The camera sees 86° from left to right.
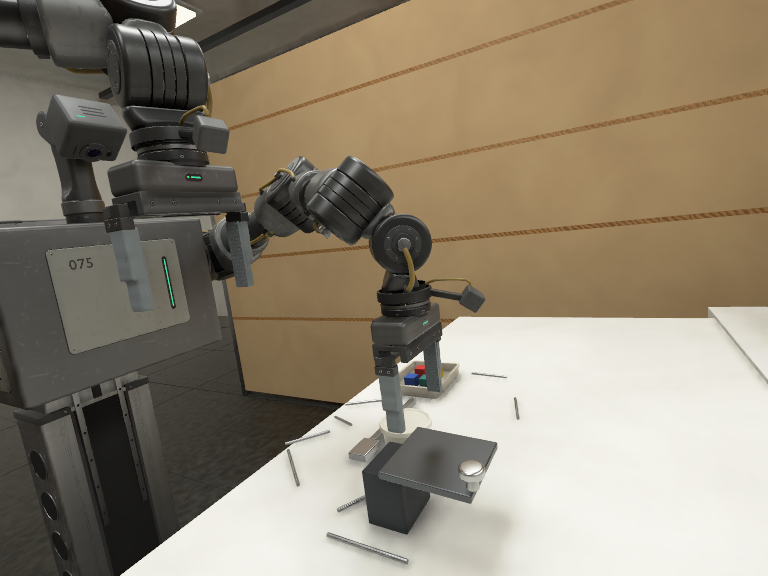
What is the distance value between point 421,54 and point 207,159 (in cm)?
196.2

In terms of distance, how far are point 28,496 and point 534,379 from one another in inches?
105.61

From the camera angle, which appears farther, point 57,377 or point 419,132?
point 419,132

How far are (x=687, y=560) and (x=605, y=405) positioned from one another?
0.38m

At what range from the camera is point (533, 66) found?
1.81 m

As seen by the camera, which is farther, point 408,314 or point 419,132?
point 419,132

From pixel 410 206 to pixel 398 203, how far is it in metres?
0.07

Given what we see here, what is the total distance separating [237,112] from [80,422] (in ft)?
7.78

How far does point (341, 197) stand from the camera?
461 mm

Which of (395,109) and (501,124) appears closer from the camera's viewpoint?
(501,124)

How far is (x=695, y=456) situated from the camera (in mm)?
625

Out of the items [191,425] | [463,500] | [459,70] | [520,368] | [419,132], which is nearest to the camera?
[463,500]

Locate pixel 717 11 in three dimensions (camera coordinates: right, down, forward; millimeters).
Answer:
(1212, -1005, 1491)

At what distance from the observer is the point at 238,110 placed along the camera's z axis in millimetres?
2684

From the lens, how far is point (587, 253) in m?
1.85

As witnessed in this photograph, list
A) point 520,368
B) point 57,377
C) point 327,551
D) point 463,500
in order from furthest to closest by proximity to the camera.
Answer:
point 520,368 > point 57,377 > point 327,551 > point 463,500

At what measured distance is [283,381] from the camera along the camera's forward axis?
9.726 ft

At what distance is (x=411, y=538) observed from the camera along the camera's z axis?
1.742ft

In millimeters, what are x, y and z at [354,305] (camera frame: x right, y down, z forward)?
(-182, 108, 2529)

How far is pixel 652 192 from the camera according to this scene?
66.46 inches

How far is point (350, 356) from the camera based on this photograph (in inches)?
103.19

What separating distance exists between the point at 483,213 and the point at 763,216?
3.475ft

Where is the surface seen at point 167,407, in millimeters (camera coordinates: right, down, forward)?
(-1671, 922, 3166)
